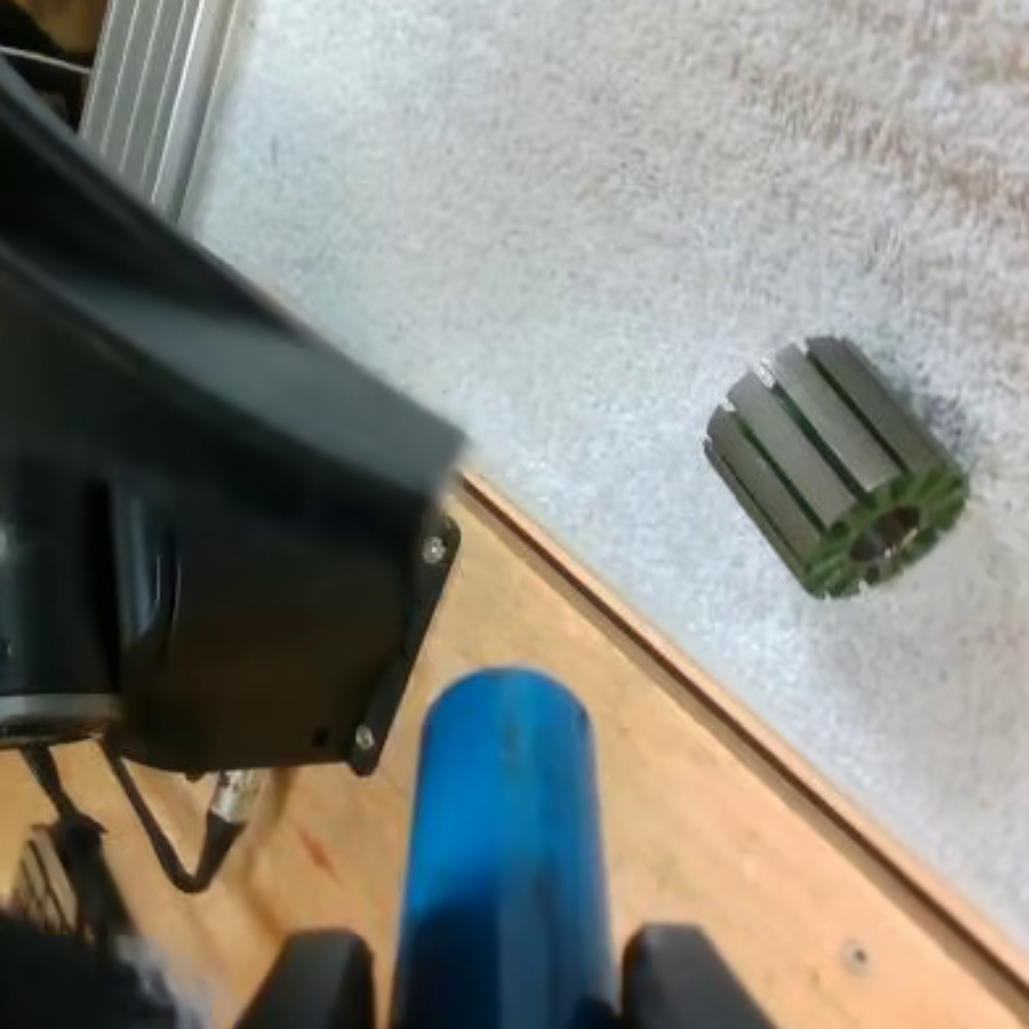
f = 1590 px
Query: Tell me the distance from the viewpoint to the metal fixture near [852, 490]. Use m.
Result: 0.32 m.
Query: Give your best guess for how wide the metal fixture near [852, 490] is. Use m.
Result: 0.04 m.
